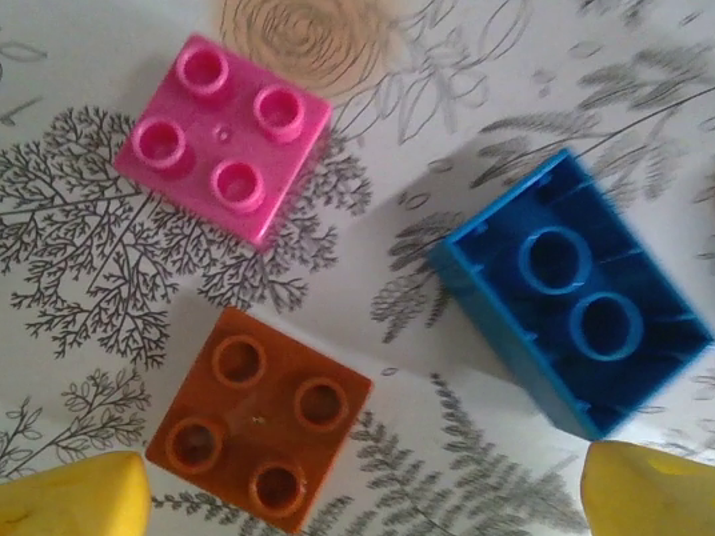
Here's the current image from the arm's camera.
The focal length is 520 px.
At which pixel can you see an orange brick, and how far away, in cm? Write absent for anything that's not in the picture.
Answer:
<259, 416>, 9.3cm
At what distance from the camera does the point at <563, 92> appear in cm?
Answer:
12.7cm
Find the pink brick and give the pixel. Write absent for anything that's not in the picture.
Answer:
<223, 136>
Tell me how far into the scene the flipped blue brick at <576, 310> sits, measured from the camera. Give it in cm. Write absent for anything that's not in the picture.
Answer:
9.9cm
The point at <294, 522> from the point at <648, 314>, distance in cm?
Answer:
8.1cm
